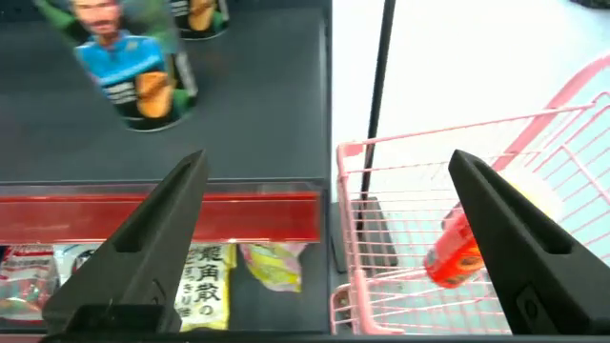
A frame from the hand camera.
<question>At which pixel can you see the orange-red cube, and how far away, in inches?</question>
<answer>orange-red cube not visible</answer>
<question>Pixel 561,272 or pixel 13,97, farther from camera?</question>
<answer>pixel 13,97</answer>
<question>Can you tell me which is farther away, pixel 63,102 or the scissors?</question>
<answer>not in view</answer>
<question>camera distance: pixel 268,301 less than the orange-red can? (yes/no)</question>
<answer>no</answer>
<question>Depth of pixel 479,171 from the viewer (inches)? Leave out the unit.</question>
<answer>4.2</answer>
